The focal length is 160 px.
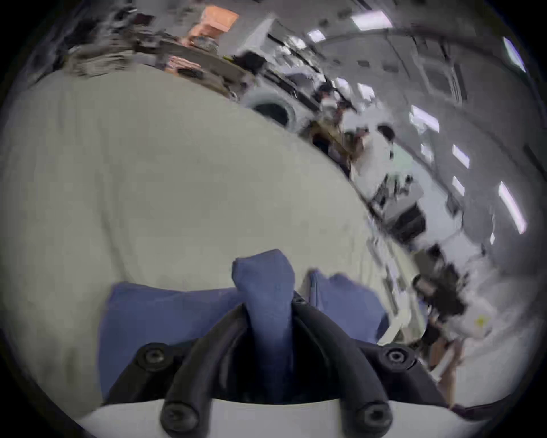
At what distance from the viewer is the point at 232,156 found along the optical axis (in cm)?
33.2

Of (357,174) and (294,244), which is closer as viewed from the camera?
(294,244)

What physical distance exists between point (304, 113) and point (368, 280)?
4.254 feet

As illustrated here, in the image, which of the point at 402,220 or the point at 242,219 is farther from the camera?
the point at 402,220

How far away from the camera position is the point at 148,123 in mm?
221

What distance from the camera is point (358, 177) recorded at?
4.421 feet

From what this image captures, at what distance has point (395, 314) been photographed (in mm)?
402

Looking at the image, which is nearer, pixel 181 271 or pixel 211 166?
pixel 181 271

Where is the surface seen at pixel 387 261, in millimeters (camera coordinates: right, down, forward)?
(555, 202, 648)

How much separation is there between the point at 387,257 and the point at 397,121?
7406mm

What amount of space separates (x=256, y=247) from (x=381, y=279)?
499mm

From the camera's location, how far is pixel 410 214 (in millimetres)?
4545

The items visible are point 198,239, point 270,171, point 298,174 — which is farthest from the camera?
point 298,174

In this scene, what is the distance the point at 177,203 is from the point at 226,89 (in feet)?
5.190

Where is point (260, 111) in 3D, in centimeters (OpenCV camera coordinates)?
(-10.7, -87.9, 112.7)

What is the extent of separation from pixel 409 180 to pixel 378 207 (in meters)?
1.088

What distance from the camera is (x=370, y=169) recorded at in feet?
4.290

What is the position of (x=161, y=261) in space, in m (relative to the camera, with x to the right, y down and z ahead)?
(-0.115, 0.043, 0.138)

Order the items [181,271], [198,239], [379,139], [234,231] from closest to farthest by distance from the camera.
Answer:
[181,271]
[198,239]
[234,231]
[379,139]

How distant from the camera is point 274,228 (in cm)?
28.1

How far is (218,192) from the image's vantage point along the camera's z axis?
24.8 cm

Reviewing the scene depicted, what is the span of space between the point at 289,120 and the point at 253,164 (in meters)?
1.107

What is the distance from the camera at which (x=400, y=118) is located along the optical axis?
4493mm
